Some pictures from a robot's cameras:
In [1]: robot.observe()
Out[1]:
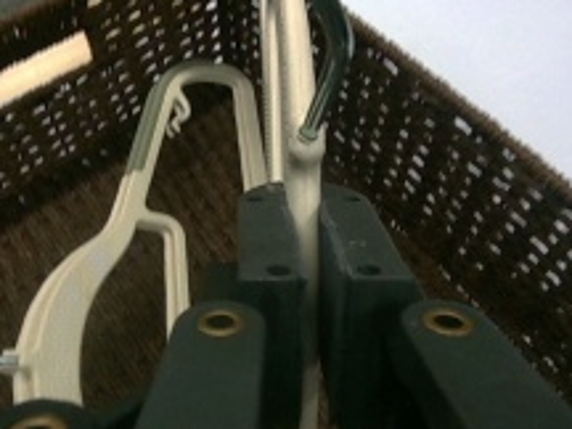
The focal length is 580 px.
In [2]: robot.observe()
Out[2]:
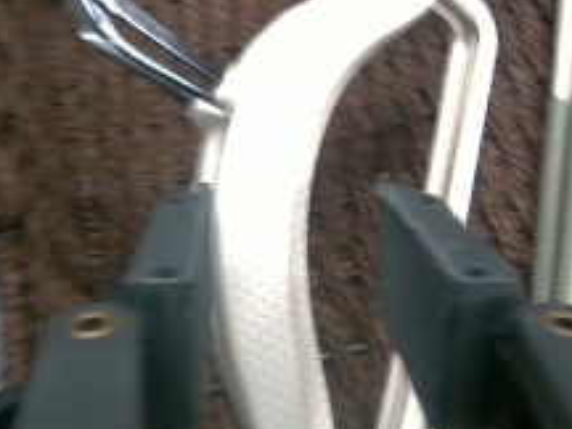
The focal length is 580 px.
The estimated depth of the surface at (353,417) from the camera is 0.19 m.
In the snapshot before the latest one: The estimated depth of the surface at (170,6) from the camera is 0.32 m.
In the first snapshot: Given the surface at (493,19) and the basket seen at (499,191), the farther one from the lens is the surface at (493,19).
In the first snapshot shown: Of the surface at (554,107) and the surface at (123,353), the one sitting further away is the surface at (554,107).
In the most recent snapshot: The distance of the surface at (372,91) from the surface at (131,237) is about 0.11 m.
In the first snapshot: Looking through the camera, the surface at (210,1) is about 0.34 m away.
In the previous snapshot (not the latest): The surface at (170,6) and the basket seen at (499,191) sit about 0.20 m from each other.
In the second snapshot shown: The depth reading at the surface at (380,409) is 0.19 m.
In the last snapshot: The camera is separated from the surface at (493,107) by 0.23 m.
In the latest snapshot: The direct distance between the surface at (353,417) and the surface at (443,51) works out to 0.15 m.
